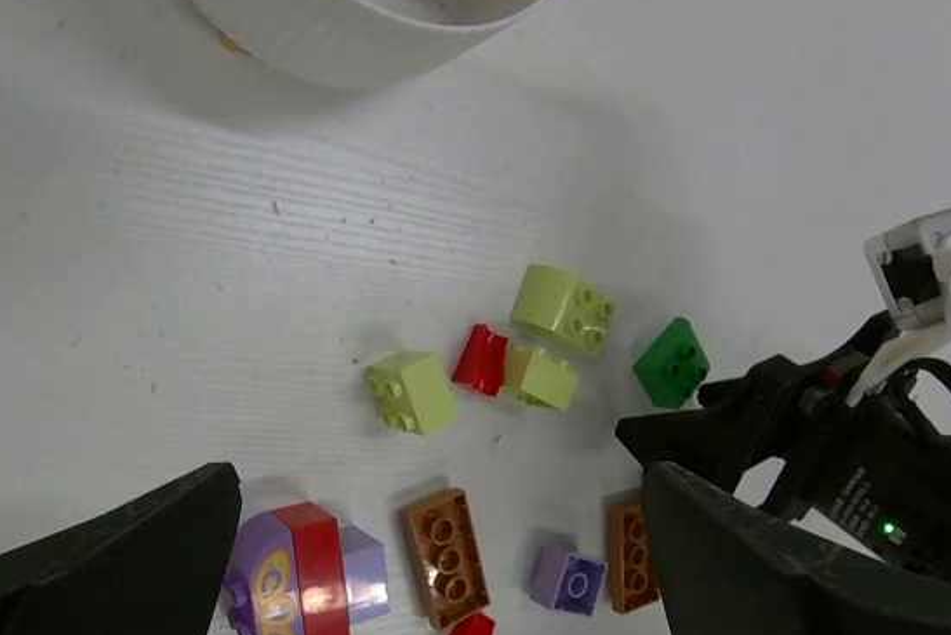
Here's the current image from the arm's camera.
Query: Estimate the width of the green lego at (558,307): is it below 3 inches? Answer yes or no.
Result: Yes.
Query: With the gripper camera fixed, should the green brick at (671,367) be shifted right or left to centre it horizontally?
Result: Left.
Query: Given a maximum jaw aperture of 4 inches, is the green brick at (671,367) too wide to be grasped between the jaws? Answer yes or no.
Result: No.
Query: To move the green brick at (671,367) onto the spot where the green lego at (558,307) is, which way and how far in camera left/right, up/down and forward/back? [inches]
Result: Left by 2.9 inches, up by 1.1 inches and back by 2.1 inches.
